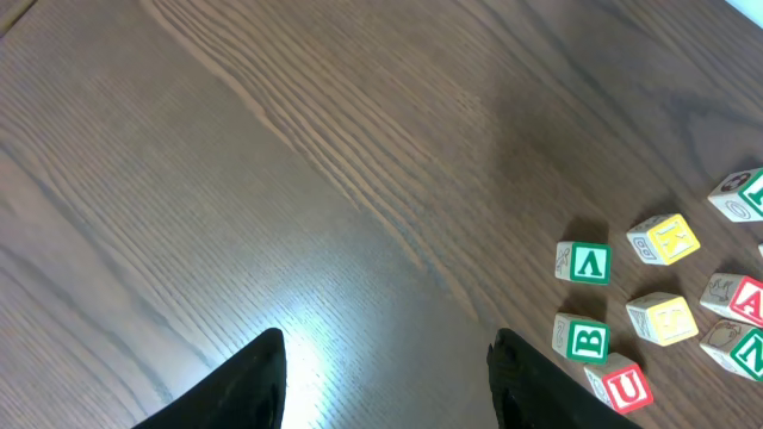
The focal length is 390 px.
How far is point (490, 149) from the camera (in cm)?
33.8
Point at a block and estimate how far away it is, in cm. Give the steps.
Pixel: (658, 311)
Endpoints: (652, 293), (671, 343)
Span in the image = sqrt((671 - 652)^2 + (343 - 293)^2) = 53 px
Actual span: about 3.9 cm
Depth = focal length * actual span / span in the image = 390 * 3.9 / 53 = 28.7 cm
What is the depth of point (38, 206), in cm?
36.2
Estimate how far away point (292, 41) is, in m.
0.358
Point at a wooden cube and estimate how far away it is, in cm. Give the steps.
Pixel: (584, 257)
Endpoints: (581, 281), (585, 243)
Span in the image = sqrt((585 - 581)^2 + (281 - 243)^2) = 38 px
Actual span: about 2.9 cm
Depth = focal length * actual span / span in the image = 390 * 2.9 / 38 = 29.8 cm
